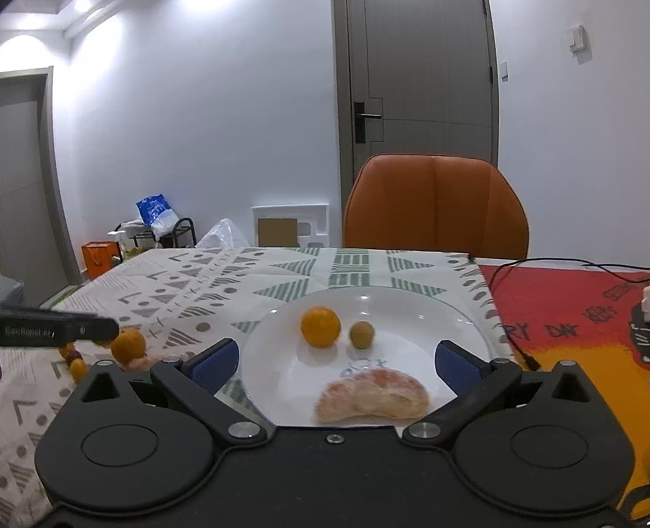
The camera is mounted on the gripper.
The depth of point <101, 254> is 80 in.
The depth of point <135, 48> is 59 in.
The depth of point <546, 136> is 35 in.
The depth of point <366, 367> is 10 in.
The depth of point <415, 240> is 29 in.
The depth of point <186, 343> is 12 in.
